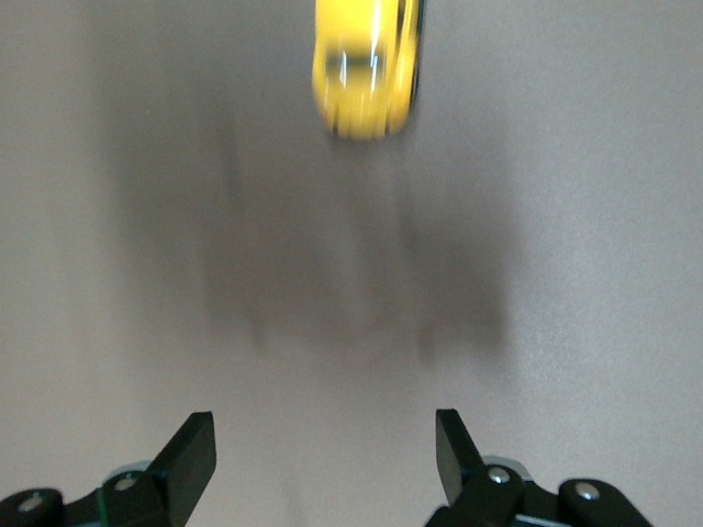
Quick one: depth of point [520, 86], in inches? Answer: ~7.1 in
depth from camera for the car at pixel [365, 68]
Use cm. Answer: ~17.7 cm
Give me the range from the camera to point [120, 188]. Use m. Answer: ~0.234 m
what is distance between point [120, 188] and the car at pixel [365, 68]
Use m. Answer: ~0.151 m
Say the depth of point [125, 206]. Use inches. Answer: ~9.2 in
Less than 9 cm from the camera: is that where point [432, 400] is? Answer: No
